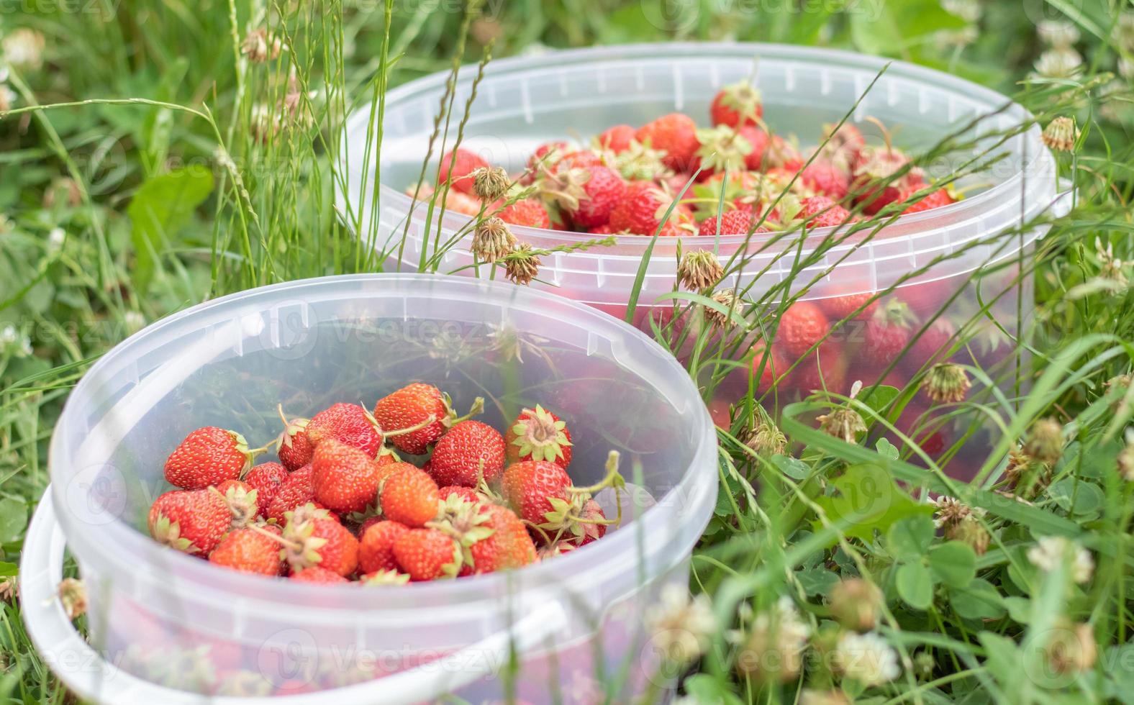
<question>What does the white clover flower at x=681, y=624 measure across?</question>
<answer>It measures about 1.9 cm.</answer>
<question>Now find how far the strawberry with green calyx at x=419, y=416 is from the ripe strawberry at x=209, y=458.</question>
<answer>Around 7.0 cm.</answer>
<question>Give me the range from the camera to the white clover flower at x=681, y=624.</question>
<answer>It's 37.0 cm away.</answer>
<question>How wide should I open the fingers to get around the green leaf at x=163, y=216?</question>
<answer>Roughly 2.4 cm.</answer>
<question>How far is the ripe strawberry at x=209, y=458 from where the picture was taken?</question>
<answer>48.4 cm from the camera.</answer>
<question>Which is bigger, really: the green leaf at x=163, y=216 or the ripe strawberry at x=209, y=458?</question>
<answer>The green leaf.</answer>
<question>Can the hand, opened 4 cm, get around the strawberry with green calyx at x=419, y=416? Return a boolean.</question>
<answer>True</answer>
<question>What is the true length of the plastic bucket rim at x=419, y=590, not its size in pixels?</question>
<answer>Roughly 17.7 cm.</answer>
